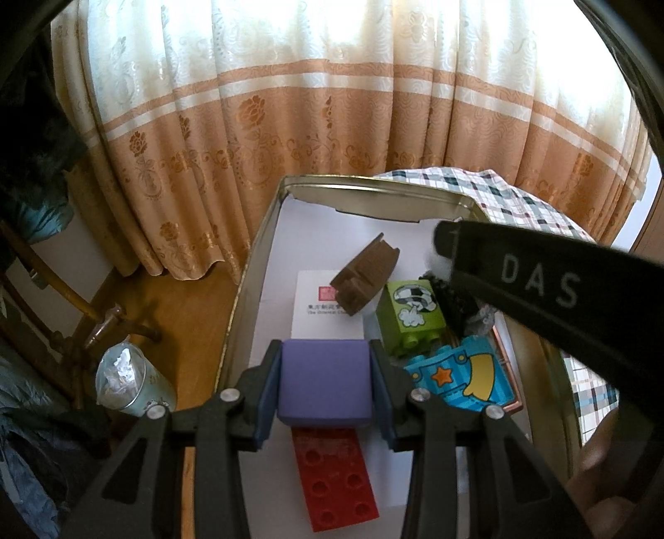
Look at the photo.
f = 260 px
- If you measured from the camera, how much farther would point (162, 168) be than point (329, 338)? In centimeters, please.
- 47.6 centimeters.
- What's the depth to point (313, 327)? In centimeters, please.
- 13.7 centimeters.
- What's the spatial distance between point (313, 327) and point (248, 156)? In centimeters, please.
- 56.0 centimeters.
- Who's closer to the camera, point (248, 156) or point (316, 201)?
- Point (316, 201).
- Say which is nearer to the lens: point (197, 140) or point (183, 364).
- Point (197, 140).
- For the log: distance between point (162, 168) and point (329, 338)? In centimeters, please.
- 79.4 centimeters.
